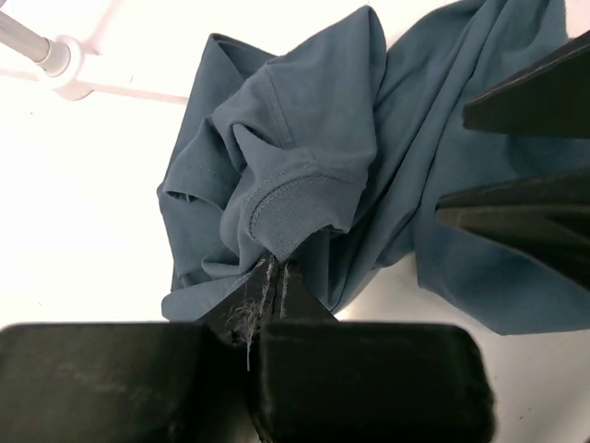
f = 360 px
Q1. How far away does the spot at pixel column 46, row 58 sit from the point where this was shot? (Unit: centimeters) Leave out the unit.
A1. 34.0

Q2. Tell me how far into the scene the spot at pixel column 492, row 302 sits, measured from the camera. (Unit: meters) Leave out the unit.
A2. 0.228

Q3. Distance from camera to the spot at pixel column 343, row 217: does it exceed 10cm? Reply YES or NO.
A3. YES

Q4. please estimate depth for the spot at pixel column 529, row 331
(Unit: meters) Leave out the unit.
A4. 0.234

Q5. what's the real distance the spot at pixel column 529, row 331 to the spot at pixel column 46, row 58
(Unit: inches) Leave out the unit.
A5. 18.2

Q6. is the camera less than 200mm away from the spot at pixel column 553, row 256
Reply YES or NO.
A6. YES

